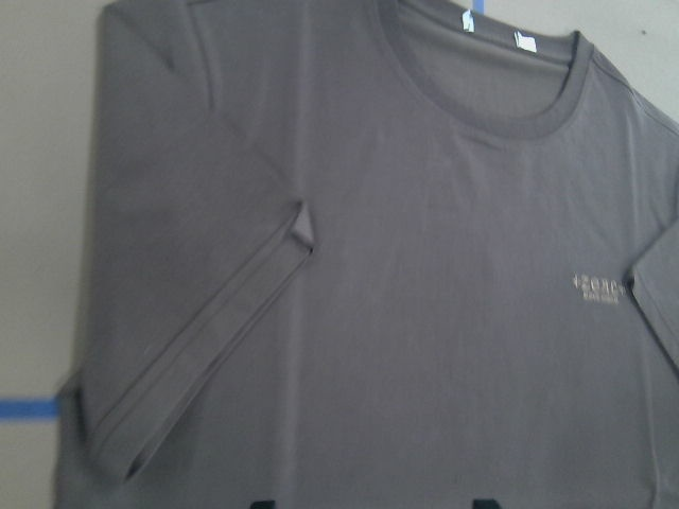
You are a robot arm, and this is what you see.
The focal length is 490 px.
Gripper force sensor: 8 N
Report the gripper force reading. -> 8 N
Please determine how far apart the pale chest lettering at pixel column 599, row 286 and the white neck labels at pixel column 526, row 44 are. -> around 19.7 cm
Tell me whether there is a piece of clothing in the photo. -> Yes, there is.
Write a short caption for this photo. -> Grey T-shirt laid out flat
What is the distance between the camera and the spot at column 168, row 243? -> around 26.0 cm
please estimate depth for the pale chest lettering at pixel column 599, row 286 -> around 37.5 cm
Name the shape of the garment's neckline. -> Round
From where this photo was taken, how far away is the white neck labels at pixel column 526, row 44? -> around 38.6 cm
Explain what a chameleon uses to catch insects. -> A chameleon catches insects with its long, sticky tongue.
